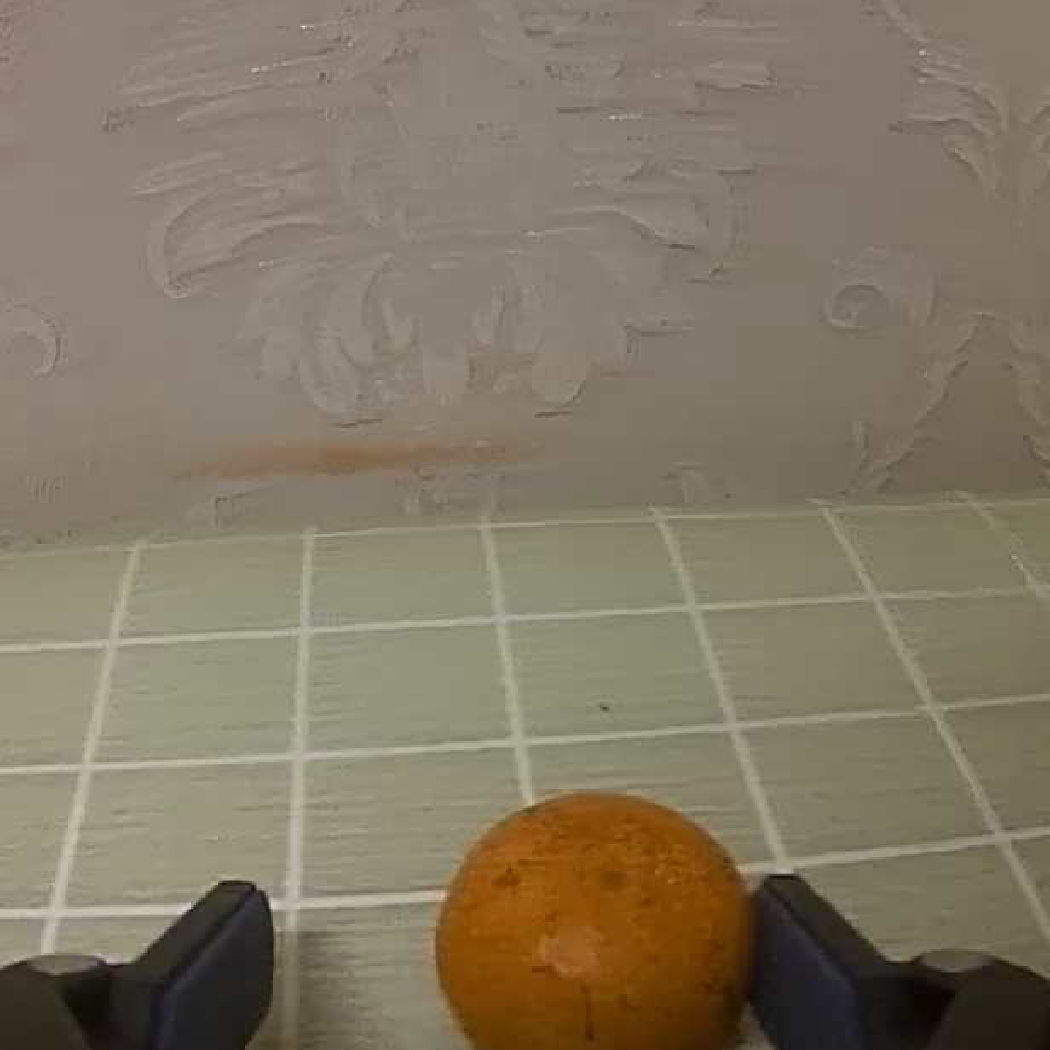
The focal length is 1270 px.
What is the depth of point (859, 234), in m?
0.284
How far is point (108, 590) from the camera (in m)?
0.258
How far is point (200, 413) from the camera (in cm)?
29.0
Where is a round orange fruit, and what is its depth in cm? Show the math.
Position in the image: (597, 933)
Edge pixels: (437, 949), (749, 949)
Size in pixels = 749 − 437 = 312 px
True size ≈ 3.5 cm
Distance from the camera = focal length × true size ÷ size in pixels = 1270 × 3.5 ÷ 312 = 14.2 cm
